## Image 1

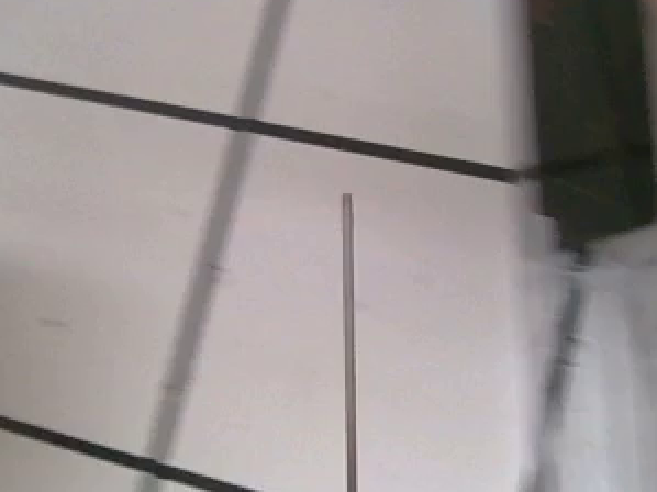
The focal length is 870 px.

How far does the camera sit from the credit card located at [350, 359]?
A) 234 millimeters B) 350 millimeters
A
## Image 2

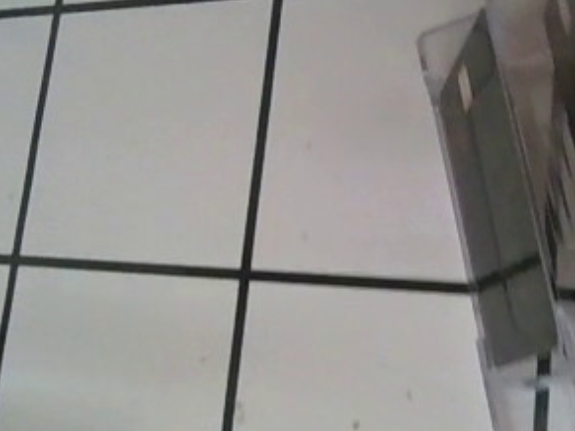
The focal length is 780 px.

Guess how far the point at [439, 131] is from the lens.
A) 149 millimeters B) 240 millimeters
B
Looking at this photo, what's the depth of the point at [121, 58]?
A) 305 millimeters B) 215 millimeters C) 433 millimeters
A
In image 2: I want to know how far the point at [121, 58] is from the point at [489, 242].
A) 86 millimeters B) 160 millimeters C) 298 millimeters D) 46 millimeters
B
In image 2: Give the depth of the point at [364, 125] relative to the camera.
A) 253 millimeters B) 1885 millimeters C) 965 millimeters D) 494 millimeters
A
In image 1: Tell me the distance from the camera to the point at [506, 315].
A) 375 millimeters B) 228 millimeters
B
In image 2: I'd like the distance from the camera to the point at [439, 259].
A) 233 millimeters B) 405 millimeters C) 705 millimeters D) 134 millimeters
A
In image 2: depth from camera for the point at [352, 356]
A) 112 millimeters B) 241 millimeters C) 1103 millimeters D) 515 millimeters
B
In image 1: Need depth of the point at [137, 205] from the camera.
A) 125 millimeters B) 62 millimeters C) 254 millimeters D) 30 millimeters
C
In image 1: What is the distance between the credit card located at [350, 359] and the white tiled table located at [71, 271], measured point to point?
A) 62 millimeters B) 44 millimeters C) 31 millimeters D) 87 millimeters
D
